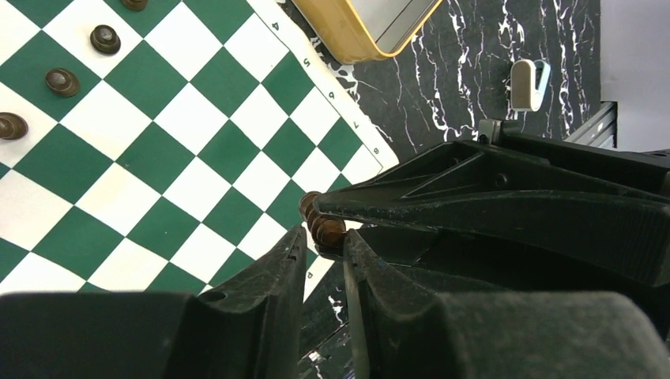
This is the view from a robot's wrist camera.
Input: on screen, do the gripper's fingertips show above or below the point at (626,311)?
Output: Above.
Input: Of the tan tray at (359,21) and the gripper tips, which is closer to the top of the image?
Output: The tan tray at (359,21).
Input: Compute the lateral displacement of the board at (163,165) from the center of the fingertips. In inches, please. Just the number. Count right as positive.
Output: -4.5
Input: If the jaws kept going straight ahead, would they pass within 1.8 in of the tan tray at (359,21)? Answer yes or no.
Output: Yes.
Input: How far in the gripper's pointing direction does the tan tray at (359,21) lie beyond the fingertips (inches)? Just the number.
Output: 6.5
